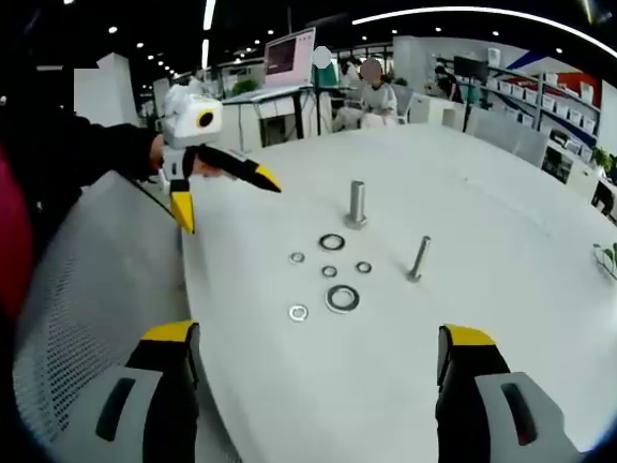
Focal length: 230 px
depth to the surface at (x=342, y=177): 454 mm
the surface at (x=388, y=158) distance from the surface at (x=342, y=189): 216 mm
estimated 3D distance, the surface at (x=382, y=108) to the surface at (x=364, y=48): 2788 mm
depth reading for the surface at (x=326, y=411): 139 mm
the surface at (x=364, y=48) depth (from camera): 3406 mm
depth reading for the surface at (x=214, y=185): 475 mm
